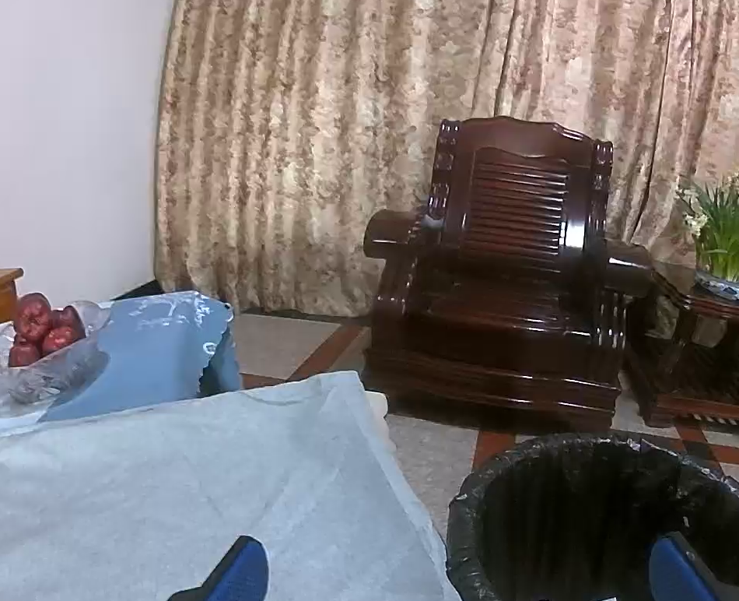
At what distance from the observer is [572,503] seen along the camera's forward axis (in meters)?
0.47

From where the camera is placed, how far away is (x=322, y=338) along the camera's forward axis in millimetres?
2106

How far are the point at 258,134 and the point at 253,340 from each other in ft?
3.26

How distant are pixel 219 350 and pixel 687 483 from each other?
100.2cm

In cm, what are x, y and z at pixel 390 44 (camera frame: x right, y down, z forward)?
(3.9, -117.0, 195.3)

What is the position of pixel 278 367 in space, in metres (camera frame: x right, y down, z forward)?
(-0.359, 0.250, 1.828)

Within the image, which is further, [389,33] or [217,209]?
[217,209]

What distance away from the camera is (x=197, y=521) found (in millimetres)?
393

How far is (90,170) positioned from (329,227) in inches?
48.40

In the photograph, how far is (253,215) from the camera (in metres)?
2.32

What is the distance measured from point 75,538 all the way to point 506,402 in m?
1.21

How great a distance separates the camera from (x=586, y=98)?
1758mm

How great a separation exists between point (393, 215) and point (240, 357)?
914mm

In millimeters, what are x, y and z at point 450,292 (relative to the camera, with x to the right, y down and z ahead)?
(269, -29, 1597)

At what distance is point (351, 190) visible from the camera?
2194 millimetres

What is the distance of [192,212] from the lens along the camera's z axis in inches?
94.52

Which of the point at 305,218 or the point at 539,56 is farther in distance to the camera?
the point at 305,218

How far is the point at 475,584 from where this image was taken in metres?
0.29

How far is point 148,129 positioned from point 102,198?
482mm

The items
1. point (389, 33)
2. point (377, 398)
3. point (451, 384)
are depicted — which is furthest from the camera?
point (389, 33)

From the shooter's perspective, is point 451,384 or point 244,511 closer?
point 244,511

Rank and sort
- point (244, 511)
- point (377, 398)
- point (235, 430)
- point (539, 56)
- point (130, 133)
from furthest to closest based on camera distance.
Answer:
point (130, 133)
point (539, 56)
point (377, 398)
point (235, 430)
point (244, 511)

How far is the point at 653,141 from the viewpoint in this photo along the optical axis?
5.442 ft
